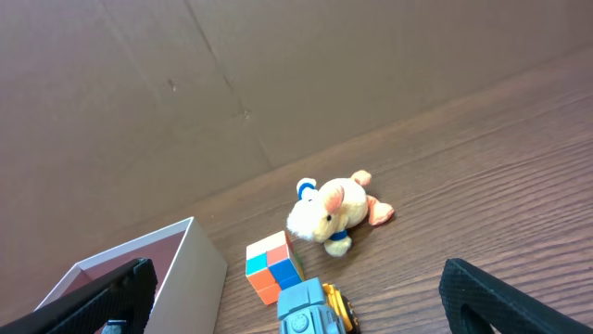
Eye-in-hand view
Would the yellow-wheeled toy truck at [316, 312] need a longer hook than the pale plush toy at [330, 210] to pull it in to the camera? no
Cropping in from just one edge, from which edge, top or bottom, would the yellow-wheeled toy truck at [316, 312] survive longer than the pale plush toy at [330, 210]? top
